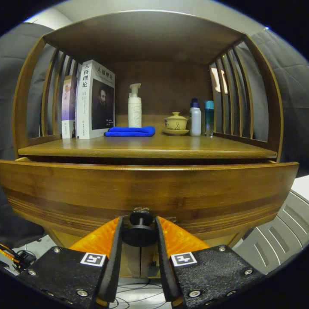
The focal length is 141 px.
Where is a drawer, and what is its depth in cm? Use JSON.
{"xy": [143, 192], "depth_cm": 14.6}
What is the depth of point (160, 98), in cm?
50.4
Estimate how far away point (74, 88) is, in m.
0.35
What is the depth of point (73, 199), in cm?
15.5
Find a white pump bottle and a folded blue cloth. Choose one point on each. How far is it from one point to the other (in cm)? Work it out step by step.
White pump bottle: at (134, 108), depth ≈ 41.7 cm
Folded blue cloth: at (131, 131), depth ≈ 39.6 cm
Gap across the image ≈ 9.6 cm
Depth gap = 41.7 - 39.6 = 2.1 cm
Total distance = sqrt(gap across the image^2 + depth gap^2) = sqrt(9.6^2 + 2.1^2) = 9.8 cm
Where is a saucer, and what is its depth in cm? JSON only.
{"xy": [176, 133], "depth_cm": 41.3}
